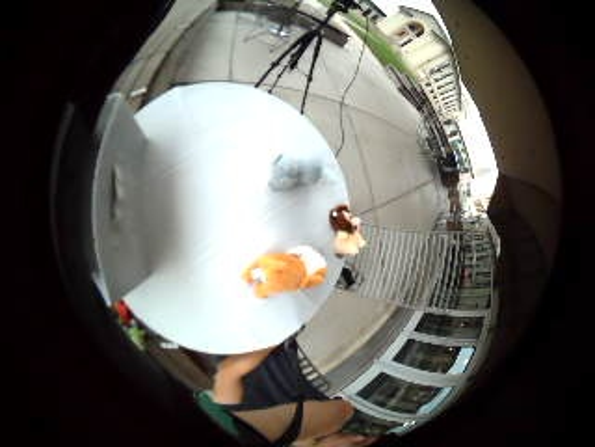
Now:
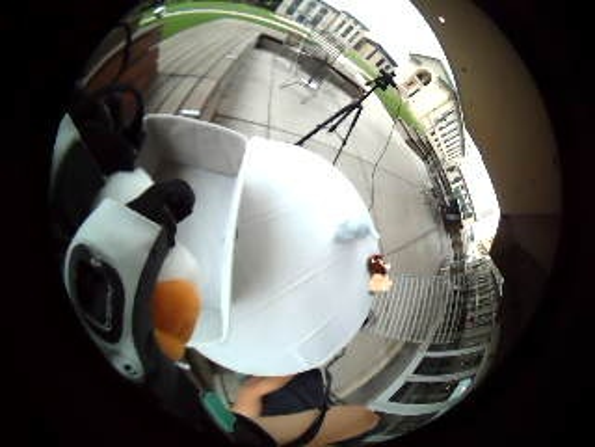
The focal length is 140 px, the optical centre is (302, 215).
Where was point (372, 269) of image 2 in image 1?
[335, 224]
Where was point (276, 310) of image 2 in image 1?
[199, 281]
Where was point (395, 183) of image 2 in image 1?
[384, 131]
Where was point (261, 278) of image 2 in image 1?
[175, 245]
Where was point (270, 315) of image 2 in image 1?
[194, 288]
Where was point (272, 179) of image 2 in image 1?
[184, 125]
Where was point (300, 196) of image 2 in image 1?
[219, 136]
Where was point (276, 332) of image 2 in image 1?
[206, 307]
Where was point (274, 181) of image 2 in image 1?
[186, 127]
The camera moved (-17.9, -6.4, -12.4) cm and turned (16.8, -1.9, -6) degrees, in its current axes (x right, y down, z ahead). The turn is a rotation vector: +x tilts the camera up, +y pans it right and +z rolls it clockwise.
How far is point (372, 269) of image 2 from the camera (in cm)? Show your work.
Match in image 1: (335, 224)
Lens distortion: too large to triangulate
Depth by eye: about 52.5 cm
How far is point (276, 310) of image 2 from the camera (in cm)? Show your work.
Match in image 1: (199, 281)
Lens distortion: too large to triangulate
Depth by eye: about 34.0 cm
